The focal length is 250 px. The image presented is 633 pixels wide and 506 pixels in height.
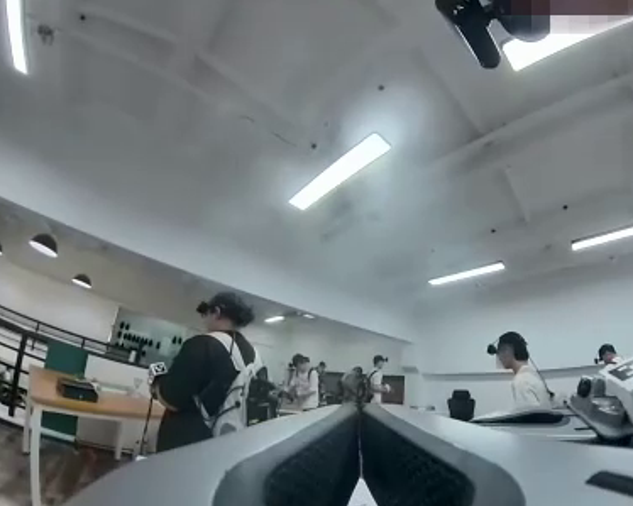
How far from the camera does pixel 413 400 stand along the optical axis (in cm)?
497.7

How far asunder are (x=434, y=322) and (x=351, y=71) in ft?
16.470

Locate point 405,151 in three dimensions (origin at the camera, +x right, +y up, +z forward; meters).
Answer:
(1.004, 1.214, 2.808)

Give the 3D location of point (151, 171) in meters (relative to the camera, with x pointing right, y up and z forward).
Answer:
(-2.161, 1.078, 3.122)

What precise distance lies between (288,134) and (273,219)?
1.452 metres

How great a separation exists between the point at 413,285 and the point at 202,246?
431.0 cm

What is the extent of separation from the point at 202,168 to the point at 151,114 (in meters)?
1.005

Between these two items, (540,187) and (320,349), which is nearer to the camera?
(540,187)

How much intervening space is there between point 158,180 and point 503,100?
405.4 cm

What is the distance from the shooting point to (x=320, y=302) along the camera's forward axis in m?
4.185

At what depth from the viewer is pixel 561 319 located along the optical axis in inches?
125.41

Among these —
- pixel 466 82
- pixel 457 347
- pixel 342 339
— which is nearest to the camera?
pixel 466 82

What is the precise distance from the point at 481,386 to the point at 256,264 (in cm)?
479.4

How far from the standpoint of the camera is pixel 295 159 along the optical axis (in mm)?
3283

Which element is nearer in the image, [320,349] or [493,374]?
[493,374]

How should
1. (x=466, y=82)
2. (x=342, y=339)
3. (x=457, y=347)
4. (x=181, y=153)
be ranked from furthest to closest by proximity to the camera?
(x=342, y=339) > (x=457, y=347) > (x=181, y=153) > (x=466, y=82)

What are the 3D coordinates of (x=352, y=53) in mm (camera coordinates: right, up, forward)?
(267, 1839, 2053)

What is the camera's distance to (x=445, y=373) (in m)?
4.606

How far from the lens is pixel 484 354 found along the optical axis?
4109mm

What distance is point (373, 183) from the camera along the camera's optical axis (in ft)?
10.930

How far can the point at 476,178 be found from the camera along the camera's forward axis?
110.44 inches

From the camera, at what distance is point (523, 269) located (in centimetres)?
372.3

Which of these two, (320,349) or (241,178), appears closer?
(241,178)
